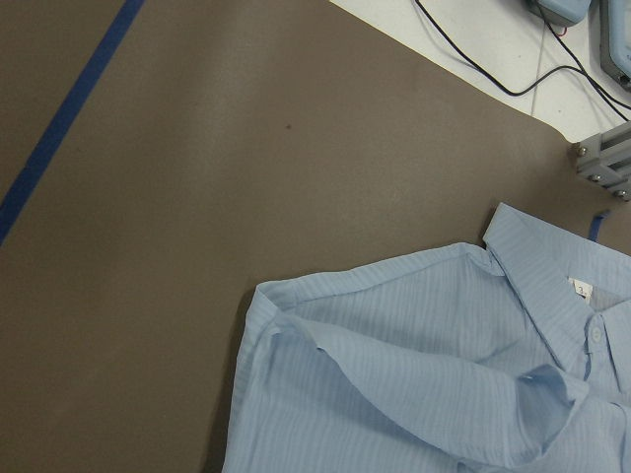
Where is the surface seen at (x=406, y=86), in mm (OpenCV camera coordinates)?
(71, -120, 359)

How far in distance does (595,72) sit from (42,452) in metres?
0.73

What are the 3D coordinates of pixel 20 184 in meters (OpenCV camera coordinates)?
(-0.157, -0.029, 0.242)

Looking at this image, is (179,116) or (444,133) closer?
(179,116)

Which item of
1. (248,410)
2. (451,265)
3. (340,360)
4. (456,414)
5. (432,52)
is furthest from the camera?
(432,52)

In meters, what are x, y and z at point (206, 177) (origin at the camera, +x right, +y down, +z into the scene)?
(-0.067, -0.038, 0.281)

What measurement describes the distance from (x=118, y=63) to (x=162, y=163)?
0.07m

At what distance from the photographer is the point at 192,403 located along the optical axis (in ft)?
0.81

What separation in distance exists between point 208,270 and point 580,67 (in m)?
0.60

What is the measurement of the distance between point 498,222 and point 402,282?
0.10 meters

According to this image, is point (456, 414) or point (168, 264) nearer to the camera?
point (168, 264)

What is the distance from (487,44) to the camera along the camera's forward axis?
56.3 centimetres

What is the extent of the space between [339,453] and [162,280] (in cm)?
14.4

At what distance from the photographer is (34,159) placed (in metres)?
0.25

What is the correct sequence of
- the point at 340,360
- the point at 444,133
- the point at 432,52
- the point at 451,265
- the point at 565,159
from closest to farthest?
the point at 340,360 < the point at 451,265 < the point at 444,133 < the point at 565,159 < the point at 432,52

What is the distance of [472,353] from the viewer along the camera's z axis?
321mm

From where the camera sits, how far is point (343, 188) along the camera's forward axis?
1.034 ft

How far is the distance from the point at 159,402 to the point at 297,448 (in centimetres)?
8.2

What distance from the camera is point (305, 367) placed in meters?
0.27

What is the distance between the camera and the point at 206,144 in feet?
0.94

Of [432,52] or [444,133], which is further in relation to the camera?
[432,52]

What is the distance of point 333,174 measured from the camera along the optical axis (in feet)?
1.03

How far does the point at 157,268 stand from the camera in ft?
0.84
